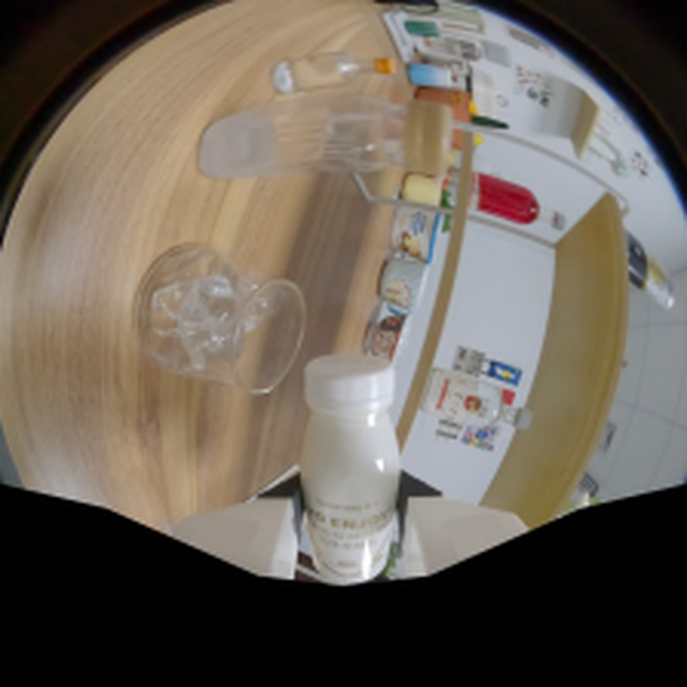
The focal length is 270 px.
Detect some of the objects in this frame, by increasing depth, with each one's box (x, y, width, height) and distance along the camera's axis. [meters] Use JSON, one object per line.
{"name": "clear plastic bottle", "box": [199, 92, 252, 86], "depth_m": 0.087}
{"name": "clear glass cup", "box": [135, 245, 172, 151], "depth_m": 0.115}
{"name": "red bottle", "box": [472, 172, 92, 58], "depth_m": 0.168}
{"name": "clear plastic bottle", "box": [423, 368, 111, 61], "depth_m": 0.184}

